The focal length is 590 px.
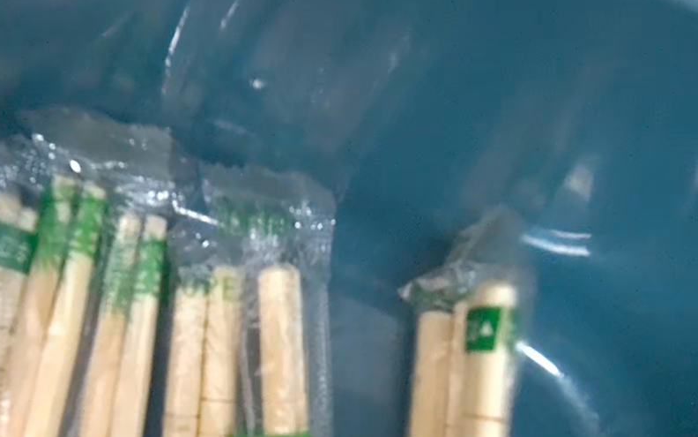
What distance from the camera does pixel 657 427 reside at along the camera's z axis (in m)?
0.10

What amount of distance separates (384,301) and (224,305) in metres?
0.03

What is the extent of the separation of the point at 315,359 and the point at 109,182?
0.04m

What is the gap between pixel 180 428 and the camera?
83mm

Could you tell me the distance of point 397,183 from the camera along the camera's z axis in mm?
83

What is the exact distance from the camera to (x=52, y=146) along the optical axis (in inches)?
3.57

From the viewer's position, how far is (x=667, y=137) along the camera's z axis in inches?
2.36

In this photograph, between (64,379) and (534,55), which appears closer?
(534,55)

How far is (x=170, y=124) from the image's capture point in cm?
8.9

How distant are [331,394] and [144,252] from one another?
3.7 cm

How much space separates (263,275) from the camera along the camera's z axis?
0.09 meters

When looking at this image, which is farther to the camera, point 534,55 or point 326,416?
point 326,416

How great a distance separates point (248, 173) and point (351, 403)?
38 millimetres

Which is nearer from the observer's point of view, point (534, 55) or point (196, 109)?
point (534, 55)

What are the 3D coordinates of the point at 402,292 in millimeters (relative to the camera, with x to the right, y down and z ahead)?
(8, 12, 99)

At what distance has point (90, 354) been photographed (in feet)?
0.28

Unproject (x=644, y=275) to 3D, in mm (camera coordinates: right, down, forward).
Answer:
(36, 8, 78)

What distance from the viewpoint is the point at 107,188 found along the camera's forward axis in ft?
0.30

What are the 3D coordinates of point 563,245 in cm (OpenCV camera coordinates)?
(2.7, 0.4, 8.1)

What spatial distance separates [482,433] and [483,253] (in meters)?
0.03
